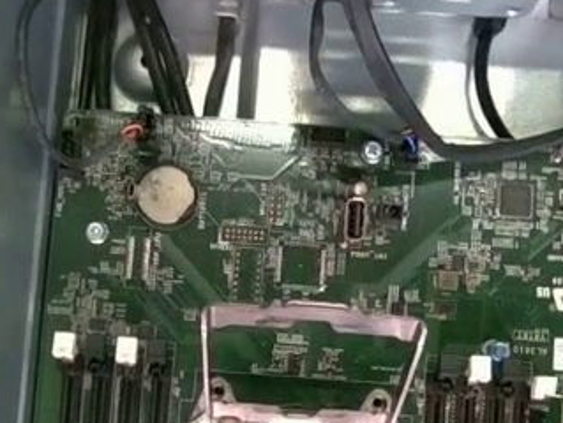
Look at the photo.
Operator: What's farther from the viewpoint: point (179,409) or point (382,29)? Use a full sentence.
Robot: Looking at point (179,409) and point (382,29), the one further back is point (382,29).
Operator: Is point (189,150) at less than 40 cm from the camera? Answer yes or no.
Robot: yes
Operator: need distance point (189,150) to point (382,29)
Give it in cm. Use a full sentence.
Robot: Point (189,150) and point (382,29) sit about 8.9 cm from each other.
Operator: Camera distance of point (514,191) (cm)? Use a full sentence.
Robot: From where the picture was taken, point (514,191) is about 25.3 cm away.
